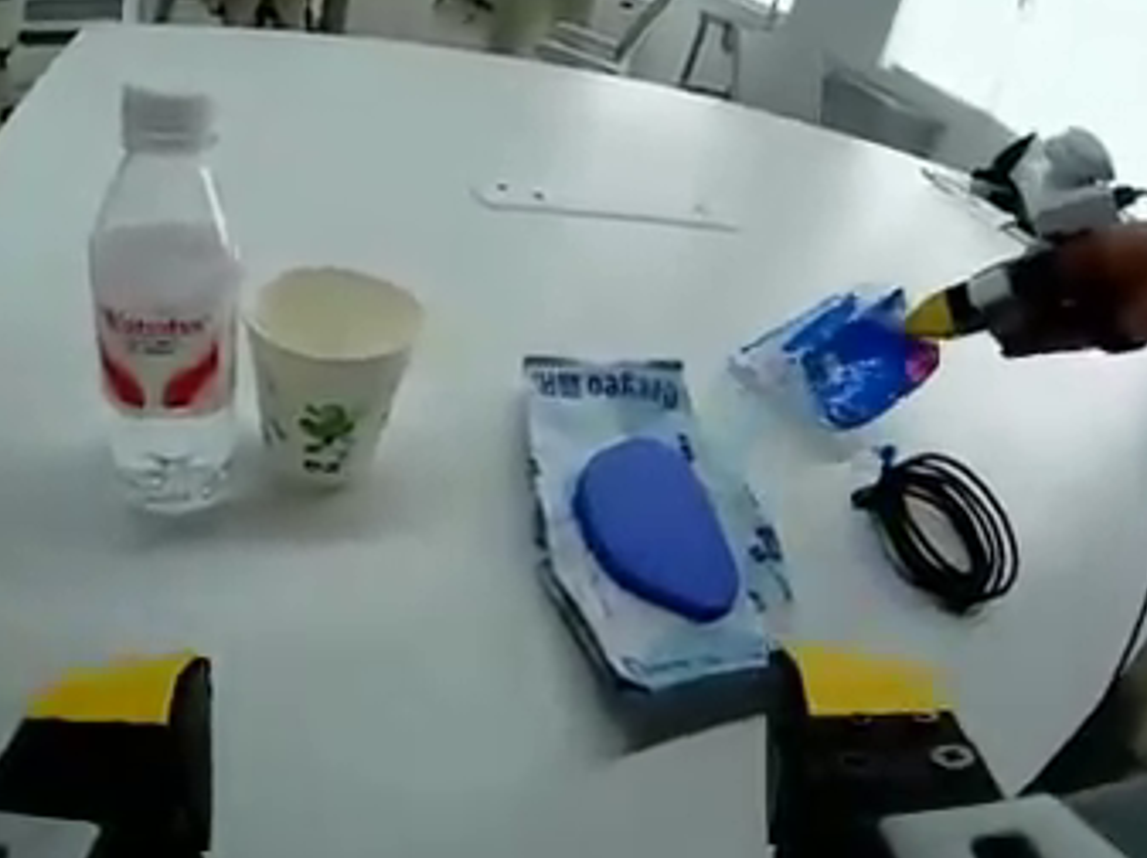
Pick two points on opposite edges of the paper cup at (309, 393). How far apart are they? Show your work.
True size ≈ 9.3 cm
Edges: (284, 471), (350, 271)
Apparent size = sqrt((350 - 284)^2 + (471 - 271)^2) = 211 px
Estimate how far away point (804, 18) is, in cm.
294.8
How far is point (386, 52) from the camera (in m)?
0.978
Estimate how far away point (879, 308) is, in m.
0.455
